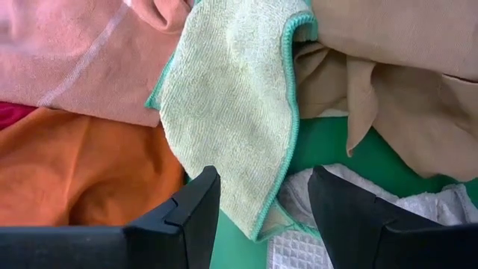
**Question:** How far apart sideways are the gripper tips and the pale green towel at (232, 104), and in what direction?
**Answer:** left 18 millimetres

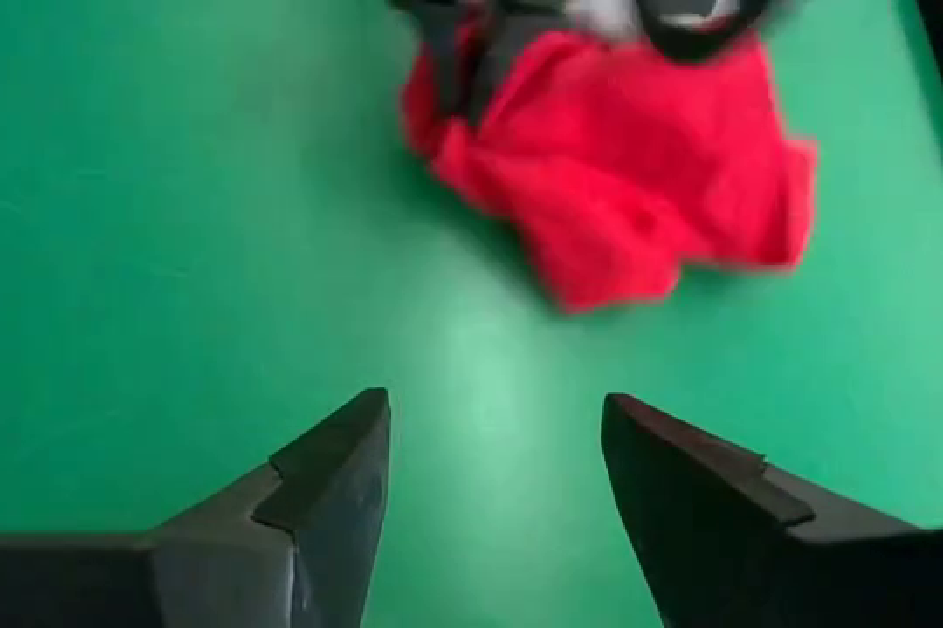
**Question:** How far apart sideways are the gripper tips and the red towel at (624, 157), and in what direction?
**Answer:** right 74 millimetres

